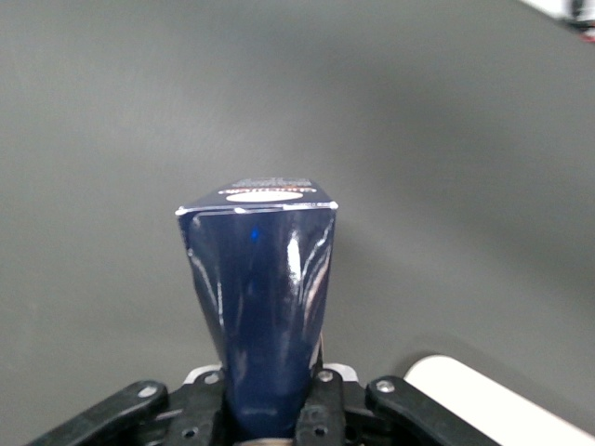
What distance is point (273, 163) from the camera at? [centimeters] 34.1 centimeters
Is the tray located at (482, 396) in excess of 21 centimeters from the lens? Yes
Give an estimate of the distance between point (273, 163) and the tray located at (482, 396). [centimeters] 30.5 centimeters
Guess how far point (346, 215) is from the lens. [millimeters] 350 millimeters
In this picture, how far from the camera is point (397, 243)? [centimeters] 35.6 centimeters
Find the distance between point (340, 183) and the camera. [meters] 0.347 meters
